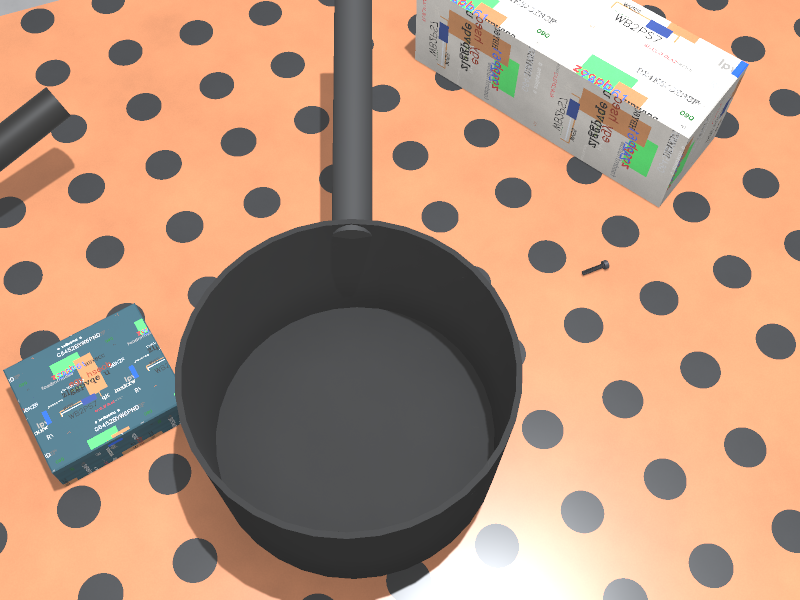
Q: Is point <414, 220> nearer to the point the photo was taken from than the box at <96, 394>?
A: No.
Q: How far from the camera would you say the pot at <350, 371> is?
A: It's about 582 mm away.
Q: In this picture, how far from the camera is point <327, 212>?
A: Depth: 638 mm.
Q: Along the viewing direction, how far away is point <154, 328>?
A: It's 599 mm away.
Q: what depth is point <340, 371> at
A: I'd estimate 582 mm.
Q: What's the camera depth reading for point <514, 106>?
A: About 662 mm from the camera.
